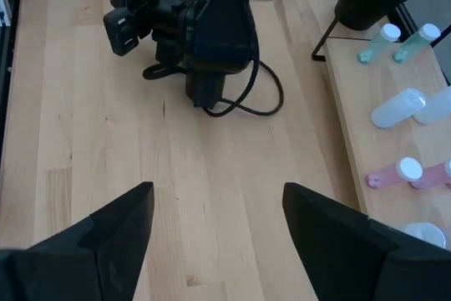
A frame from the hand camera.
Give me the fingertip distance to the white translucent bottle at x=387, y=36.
430 millimetres
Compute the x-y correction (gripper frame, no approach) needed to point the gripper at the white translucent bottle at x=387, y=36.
269 millimetres right, 72 millimetres up
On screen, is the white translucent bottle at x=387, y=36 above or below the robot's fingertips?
above
